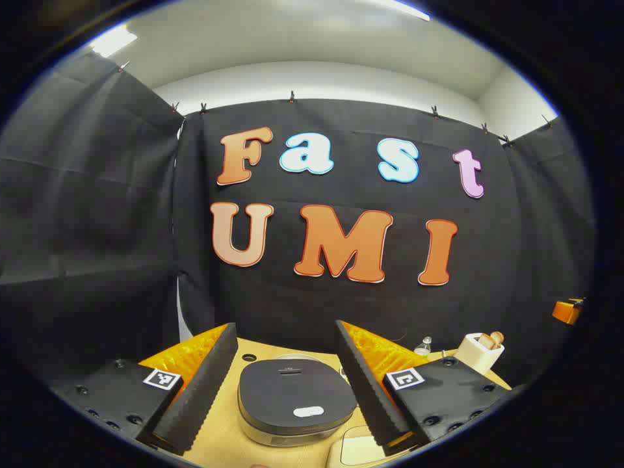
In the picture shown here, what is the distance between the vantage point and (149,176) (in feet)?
2.407

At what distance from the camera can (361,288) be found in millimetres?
800

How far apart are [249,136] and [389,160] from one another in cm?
67.3

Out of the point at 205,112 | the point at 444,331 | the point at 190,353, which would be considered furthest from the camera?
the point at 205,112

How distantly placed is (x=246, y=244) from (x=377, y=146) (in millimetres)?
770

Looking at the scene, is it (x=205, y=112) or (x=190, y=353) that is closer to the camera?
(x=190, y=353)

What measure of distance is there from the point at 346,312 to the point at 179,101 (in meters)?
1.689

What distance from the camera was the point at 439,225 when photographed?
769mm

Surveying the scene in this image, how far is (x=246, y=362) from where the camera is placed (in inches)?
24.75

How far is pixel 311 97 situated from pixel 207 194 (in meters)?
0.807

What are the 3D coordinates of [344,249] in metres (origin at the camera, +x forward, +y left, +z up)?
(0.810, -0.128, -0.068)

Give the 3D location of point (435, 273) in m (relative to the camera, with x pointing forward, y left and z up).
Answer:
(0.760, -0.534, -0.186)

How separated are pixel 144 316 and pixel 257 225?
2.416 feet

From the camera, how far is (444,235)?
2.504 feet

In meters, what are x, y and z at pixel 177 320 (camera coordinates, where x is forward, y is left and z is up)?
(0.901, 0.741, -0.561)

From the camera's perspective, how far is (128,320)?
538mm

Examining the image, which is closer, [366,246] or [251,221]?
[366,246]

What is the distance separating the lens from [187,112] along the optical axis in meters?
0.938

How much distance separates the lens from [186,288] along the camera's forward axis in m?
0.942

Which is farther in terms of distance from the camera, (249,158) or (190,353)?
(249,158)

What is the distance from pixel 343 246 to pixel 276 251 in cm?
27.8

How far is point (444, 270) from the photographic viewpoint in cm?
75.5

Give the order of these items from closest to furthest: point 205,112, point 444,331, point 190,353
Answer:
point 190,353 < point 444,331 < point 205,112
